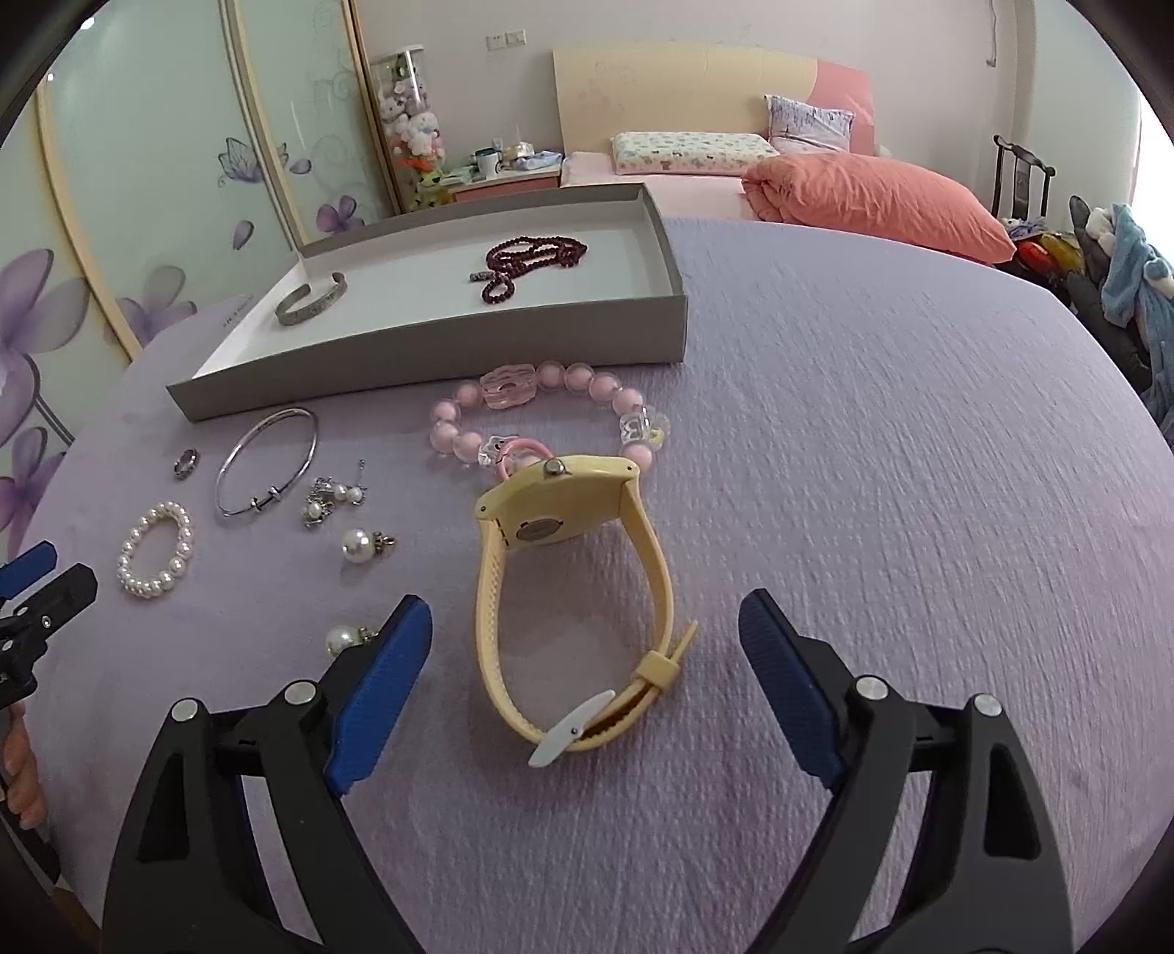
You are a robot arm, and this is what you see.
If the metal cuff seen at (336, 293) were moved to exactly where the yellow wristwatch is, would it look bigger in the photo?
yes
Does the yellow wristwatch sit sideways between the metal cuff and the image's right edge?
yes
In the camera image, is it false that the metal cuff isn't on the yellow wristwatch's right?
no
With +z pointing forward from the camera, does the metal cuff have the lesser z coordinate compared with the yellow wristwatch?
no
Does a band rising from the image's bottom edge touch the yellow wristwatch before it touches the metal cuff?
yes
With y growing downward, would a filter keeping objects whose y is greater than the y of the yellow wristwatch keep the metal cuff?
no
